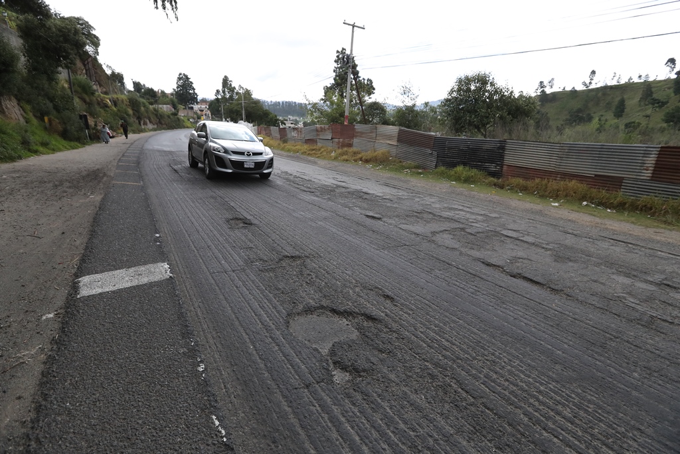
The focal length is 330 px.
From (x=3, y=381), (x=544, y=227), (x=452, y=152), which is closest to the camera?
(x=3, y=381)

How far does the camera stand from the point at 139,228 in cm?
487

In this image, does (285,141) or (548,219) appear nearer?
(548,219)

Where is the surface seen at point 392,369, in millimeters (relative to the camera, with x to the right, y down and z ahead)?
(348, 954, 2193)

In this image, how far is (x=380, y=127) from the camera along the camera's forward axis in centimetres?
1709

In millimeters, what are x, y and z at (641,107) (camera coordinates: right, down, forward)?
(58982, -23359, 64125)

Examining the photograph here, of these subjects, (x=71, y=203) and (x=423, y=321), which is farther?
(x=71, y=203)

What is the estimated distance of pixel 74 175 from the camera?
30.6ft

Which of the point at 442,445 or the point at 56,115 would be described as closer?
the point at 442,445

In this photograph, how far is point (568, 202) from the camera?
28.0ft

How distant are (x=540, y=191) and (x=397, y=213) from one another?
5.52m

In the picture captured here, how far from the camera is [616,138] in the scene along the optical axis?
977 cm

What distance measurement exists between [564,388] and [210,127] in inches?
406

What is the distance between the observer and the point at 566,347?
251cm

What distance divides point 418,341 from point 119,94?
2854 inches

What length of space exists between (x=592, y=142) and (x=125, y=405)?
41.2ft

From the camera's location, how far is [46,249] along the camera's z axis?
161 inches

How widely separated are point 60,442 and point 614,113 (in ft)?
295

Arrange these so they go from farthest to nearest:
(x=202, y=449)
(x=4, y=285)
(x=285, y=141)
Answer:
(x=285, y=141)
(x=4, y=285)
(x=202, y=449)

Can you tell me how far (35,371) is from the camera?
2.08 m

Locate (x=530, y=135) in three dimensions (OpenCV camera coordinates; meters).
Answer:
(7.03, -3.36, 12.12)

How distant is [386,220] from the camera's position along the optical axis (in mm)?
5895

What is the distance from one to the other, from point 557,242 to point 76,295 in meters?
6.17
